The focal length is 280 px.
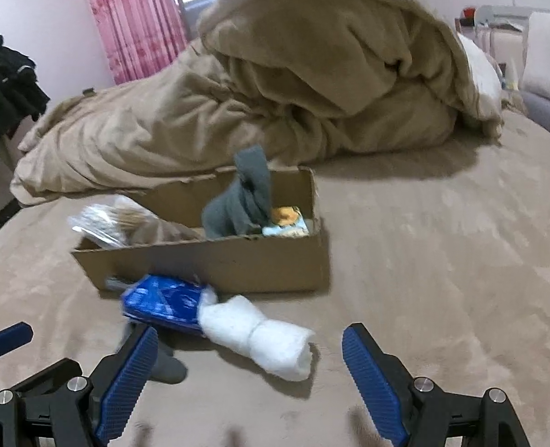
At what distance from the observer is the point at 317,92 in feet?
1.325

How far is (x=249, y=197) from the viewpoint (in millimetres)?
274

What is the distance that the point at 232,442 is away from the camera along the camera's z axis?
153mm

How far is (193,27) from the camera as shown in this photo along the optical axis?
7.609 ft

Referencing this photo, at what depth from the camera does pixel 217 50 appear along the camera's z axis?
0.438 metres

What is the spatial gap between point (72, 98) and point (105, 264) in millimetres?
856

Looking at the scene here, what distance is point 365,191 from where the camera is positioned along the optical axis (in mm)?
375

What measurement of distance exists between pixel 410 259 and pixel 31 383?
321 mm

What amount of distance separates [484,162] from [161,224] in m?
0.548

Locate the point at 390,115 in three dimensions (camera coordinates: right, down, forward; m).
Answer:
(0.200, -0.188, 0.437)

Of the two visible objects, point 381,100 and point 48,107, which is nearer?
point 381,100

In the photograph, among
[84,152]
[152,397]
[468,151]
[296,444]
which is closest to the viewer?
[296,444]

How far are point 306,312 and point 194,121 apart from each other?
13.73 inches

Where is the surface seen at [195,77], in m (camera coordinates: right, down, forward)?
(-0.127, -0.249, 0.419)

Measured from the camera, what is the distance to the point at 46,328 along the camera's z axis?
0.241 meters

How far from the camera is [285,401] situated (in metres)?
0.174

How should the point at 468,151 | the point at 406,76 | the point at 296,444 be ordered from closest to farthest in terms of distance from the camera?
the point at 296,444 < the point at 406,76 < the point at 468,151

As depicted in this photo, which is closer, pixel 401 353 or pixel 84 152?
pixel 401 353

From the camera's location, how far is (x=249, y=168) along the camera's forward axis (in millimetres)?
272

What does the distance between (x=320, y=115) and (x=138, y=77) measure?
282.6 centimetres

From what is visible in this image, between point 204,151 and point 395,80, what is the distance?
0.351 m

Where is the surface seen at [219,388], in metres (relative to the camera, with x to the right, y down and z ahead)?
(-0.041, 0.126, 0.187)
